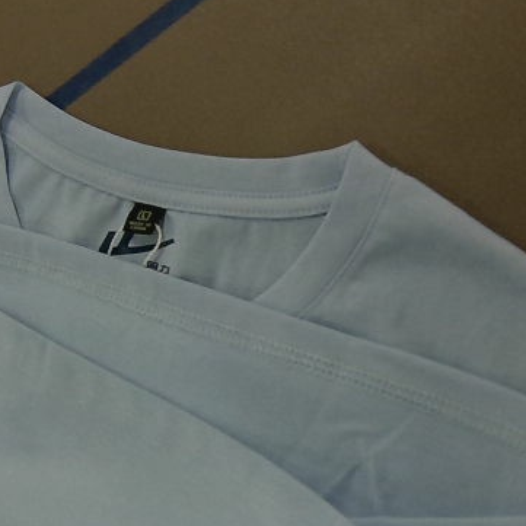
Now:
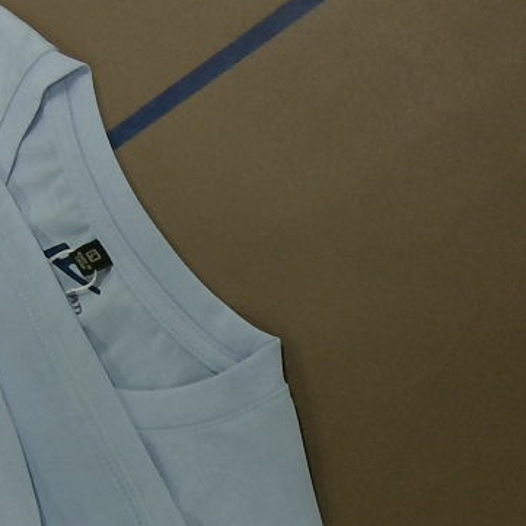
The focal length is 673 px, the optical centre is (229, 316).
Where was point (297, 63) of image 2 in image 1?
[247, 14]
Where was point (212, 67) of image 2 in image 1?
[162, 19]
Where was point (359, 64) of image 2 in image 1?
[307, 16]
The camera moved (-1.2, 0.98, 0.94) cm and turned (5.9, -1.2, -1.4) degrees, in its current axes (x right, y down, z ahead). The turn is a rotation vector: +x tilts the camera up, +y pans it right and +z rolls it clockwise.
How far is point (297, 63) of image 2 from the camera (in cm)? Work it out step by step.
Match in image 1: (247, 14)
Lens distortion: small
With the camera's turn undone = (247, 14) rotated by (-5.9, 1.2, 1.4) degrees = (266, 94)
Shift in x = 266 − 297 = -31 px
Pixels from centre = 266 − 229 = 37 px
Depth = (focal length × move right − pixels from centre × move ahead) / shift = (673 × (-1.2) − 37 × 0.94) / (-31) = (-807.6 − 34.78) / (-31) = -842.38 / (-31) = 27.2 cm
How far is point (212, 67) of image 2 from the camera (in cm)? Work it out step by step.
Match in image 1: (162, 19)
Lens distortion: small
With the camera's turn undone = (162, 19) rotated by (-5.9, 1.2, 1.4) degrees = (185, 98)
Shift in y = 98 − 67 = 31 px
Pixels from centre = 98 − 316 = -218 px
Depth = (focal length × move down − pixels from centre × move ahead) / shift = (673 × 0.98 − (-218) × 0.94) / 31 = (659.54 − (-204.92)) / 31 = 864.46 / 31 = 27.9 cm
